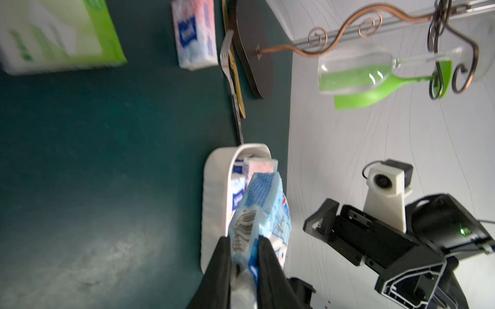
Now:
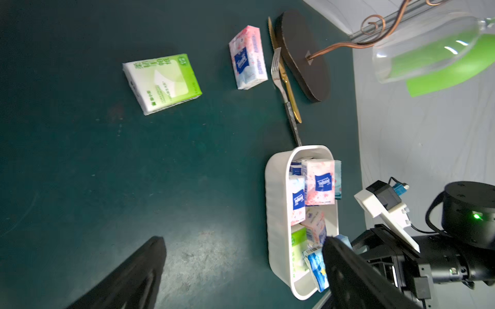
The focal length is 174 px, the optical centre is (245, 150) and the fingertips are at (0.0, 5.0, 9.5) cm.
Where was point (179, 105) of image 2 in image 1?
[85, 70]
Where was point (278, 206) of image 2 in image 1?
[216, 207]
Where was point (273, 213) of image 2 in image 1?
[210, 215]
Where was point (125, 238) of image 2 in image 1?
out of view
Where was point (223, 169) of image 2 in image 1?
[152, 165]
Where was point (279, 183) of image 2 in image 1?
[220, 182]
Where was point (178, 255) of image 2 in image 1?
[72, 289]
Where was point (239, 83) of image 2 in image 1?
[182, 60]
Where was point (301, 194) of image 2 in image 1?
[241, 194]
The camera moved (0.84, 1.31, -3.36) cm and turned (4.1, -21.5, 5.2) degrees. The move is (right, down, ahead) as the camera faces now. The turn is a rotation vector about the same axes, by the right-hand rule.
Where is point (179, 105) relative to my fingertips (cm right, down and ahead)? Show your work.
Match in image 1: (85, 70)
Lens distortion: small
Corrected for the turn = (85, 70) rotated by (-4.1, 21.5, -5.2) degrees = (176, 109)
Shift in y = 109 - 105 = 4 px, too small to triangulate
Depth: about 23.6 cm
Right of the camera: about -9.0 cm
Down from the camera: about -5.8 cm
From the fingertips = (right, down, depth) - fingertips = (-9.0, -5.8, 23.6) - (0.0, 5.0, 9.5) = (-9.0, -10.8, 14.1) cm
Would the fingertips close on that exact spot? no
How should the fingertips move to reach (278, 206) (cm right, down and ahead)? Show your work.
Match in image 1: (216, 207)
Lens distortion: small
Corrected for the turn = (216, 207) rotated by (-4.1, 21.5, -5.2) degrees = (288, 222)
Shift in y = 222 - 206 = 16 px
Pixels from centre = 222 - 150 = 72 px
Depth = (focal length * move down - pixels from centre * move ahead) / shift = (174 * 1.31 - 72 * (-3.36)) / 16 = (227.94 - (-241.92)) / 16 = 469.86 / 16 = 29.4 cm
Right of the camera: about 5.6 cm
Down from the camera: about 8.9 cm
From the fingertips = (right, down, depth) - fingertips = (5.6, 8.9, 29.4) - (0.0, 5.0, 9.5) = (5.6, 3.9, 19.9) cm
Would the fingertips close on that exact spot? no
